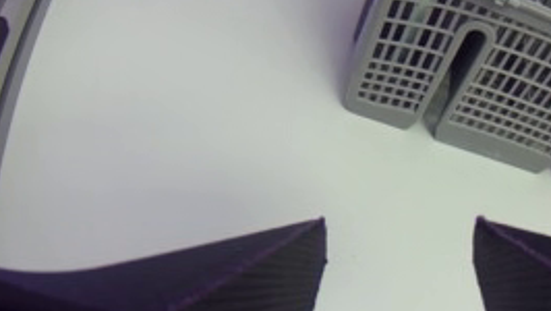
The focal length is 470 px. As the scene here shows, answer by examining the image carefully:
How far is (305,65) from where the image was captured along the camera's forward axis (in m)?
0.321

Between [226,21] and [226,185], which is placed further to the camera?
[226,21]

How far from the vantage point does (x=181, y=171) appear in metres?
0.263

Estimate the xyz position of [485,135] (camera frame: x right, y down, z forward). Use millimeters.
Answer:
(131, -11, 274)

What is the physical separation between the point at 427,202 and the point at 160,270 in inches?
8.59

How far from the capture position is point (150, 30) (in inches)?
12.71

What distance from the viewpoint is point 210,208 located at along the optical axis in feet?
0.827

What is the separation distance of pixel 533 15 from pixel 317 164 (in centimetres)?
14.6

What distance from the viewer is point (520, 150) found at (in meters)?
0.275

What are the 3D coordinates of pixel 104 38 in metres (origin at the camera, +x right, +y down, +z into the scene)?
(-0.125, -0.077, 0.313)

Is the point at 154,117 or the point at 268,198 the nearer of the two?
the point at 268,198

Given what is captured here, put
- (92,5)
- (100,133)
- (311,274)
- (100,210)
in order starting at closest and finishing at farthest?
(311,274)
(100,210)
(100,133)
(92,5)

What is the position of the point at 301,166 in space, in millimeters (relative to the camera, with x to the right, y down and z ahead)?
(15, 7, 273)

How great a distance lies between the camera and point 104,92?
287 millimetres

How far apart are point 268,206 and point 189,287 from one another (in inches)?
7.33

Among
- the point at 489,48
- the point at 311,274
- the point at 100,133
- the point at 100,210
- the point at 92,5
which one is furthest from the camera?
the point at 92,5

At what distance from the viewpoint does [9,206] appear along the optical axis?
0.235 metres

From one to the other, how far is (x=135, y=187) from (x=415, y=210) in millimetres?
159

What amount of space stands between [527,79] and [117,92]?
0.810 feet

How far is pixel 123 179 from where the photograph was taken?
0.838 feet

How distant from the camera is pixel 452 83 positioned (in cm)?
26.4

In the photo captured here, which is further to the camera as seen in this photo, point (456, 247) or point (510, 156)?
point (510, 156)

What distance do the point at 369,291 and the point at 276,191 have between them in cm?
7.4
